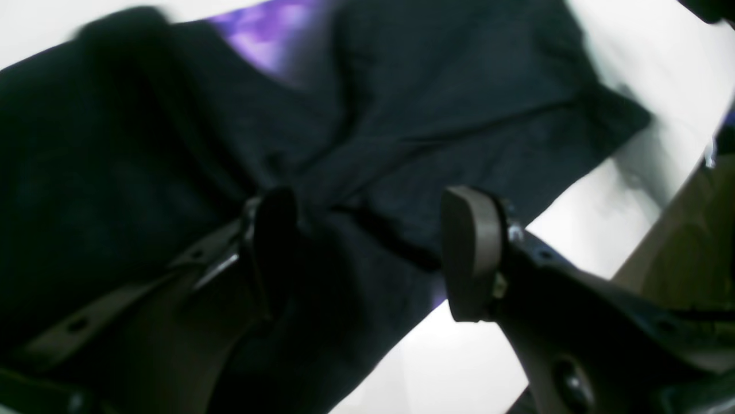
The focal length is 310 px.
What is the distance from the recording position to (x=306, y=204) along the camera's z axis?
0.15 meters

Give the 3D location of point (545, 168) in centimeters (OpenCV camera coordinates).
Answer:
(11.7, -2.8, 21.2)

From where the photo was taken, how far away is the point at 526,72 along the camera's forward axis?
0.21m

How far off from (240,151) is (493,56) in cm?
17.0

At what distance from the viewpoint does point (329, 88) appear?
165 mm

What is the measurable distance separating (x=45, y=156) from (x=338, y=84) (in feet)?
0.42

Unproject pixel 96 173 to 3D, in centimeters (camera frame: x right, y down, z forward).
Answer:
(-11.1, -1.4, 12.3)

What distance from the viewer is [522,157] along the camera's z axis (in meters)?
0.20

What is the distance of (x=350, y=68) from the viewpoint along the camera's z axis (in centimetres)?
16.8

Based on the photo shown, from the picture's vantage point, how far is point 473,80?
19.4 centimetres

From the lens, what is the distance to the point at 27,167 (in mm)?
115

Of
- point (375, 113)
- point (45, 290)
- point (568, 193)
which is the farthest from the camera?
point (568, 193)

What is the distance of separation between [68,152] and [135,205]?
0.03m

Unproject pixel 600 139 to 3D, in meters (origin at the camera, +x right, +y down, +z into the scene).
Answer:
(0.174, -0.054, 0.237)

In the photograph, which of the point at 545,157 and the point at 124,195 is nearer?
the point at 124,195

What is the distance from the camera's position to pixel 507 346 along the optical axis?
181mm

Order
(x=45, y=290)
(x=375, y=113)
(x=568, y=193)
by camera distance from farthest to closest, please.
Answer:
(x=568, y=193), (x=375, y=113), (x=45, y=290)

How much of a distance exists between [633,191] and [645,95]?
10.3cm

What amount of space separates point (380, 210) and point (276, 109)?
7.2 cm

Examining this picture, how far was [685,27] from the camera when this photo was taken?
33.9 cm

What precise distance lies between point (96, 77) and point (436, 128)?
15.8 centimetres

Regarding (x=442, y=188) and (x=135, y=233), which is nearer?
(x=135, y=233)

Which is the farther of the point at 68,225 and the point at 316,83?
the point at 316,83
